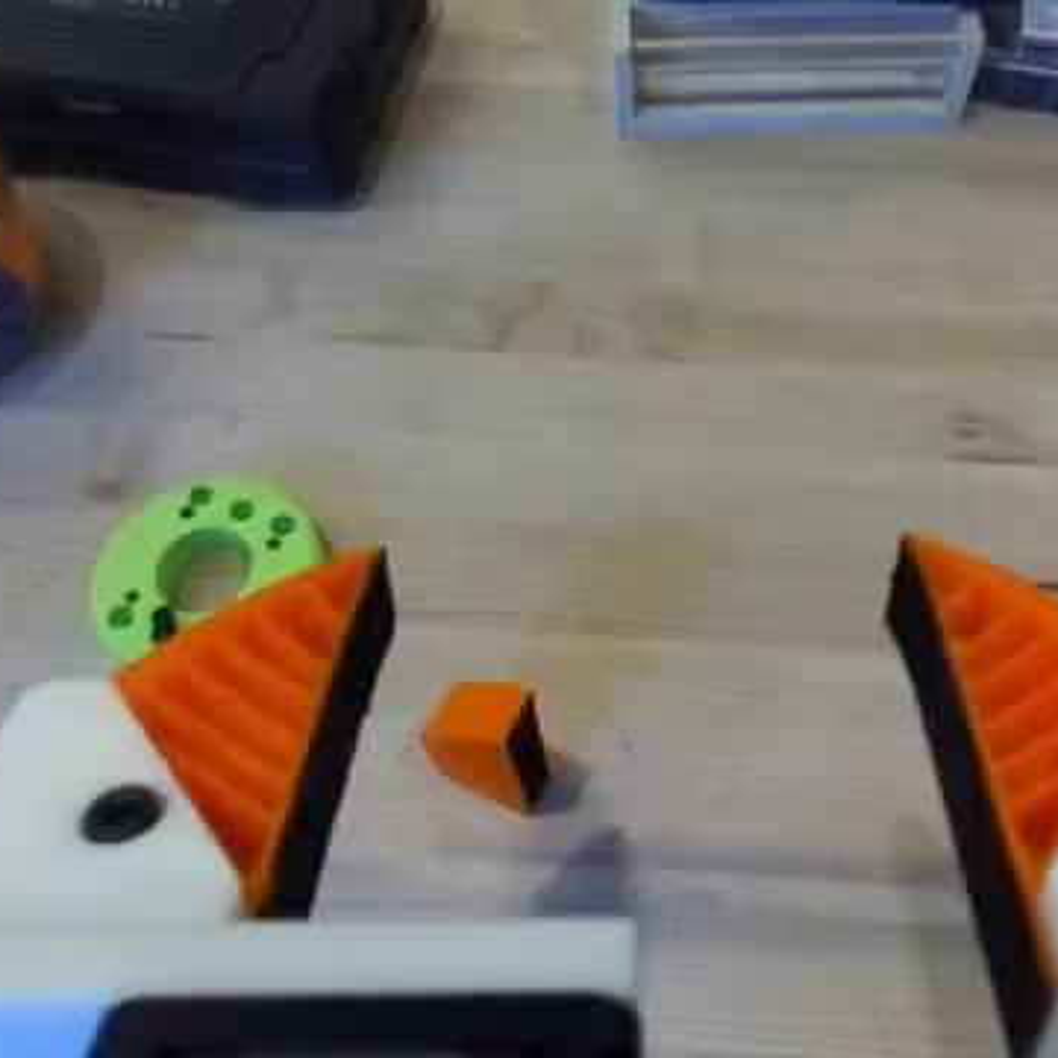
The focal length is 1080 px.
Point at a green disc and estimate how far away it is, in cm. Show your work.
Location: (213, 515)
Endpoints: (92, 606), (292, 501)
Size in pixels = sqrt((292 - 92)**2 + (606 - 501)**2) = 226 px
Physical size ~ 8.5 cm
Distance from the camera = focal length * physical size / size in pixels = 1080 * 8.5 / 226 = 40.6 cm
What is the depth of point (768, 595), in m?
0.440
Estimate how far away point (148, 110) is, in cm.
49.8
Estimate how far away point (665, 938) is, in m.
0.376
